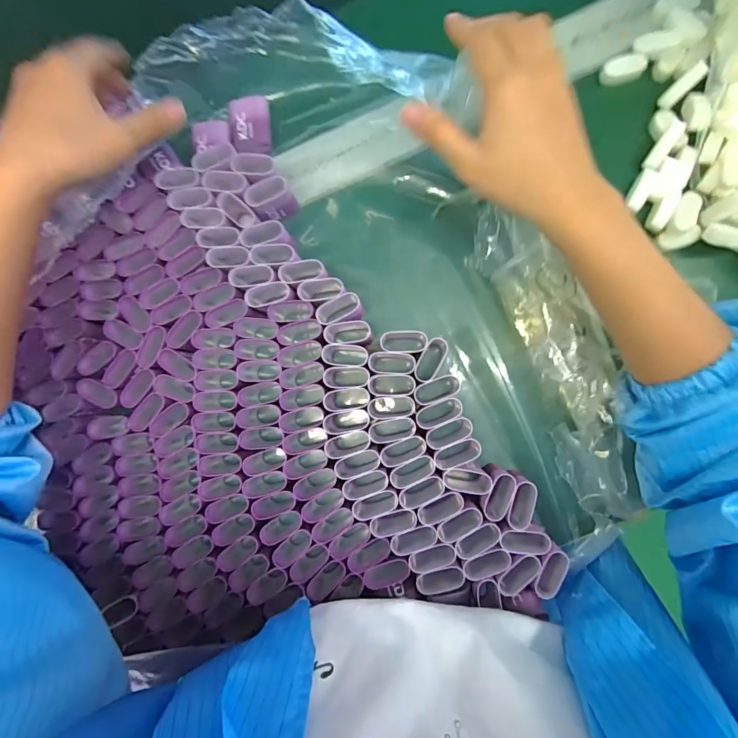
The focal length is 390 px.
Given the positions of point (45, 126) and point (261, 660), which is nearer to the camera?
point (261, 660)

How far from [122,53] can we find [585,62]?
1.222ft

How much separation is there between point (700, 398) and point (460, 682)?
0.202 metres

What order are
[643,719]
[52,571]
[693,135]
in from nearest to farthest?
[643,719] < [52,571] < [693,135]

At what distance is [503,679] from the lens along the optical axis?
20.1 centimetres

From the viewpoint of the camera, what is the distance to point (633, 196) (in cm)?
30.9

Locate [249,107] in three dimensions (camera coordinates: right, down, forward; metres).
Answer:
(-0.105, -0.229, 0.342)

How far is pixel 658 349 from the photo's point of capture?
0.784ft

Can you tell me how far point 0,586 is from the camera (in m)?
0.189

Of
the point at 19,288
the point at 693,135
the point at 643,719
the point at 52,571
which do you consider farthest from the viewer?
the point at 693,135

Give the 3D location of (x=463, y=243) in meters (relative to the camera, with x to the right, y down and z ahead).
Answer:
(0.076, -0.101, 0.315)

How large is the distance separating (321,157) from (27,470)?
12.39 inches

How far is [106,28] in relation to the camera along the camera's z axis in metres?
0.529

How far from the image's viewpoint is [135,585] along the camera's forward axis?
0.298 meters

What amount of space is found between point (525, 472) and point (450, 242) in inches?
7.64

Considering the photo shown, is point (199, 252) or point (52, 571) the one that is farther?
point (199, 252)

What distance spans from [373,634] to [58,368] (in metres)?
0.305

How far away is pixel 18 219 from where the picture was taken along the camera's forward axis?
239 millimetres

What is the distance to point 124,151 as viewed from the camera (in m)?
0.275

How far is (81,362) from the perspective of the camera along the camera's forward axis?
0.309 metres

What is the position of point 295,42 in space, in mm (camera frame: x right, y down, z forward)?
(-64, -281, 336)

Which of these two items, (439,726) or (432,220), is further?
(432,220)

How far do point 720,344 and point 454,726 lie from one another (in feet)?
0.804
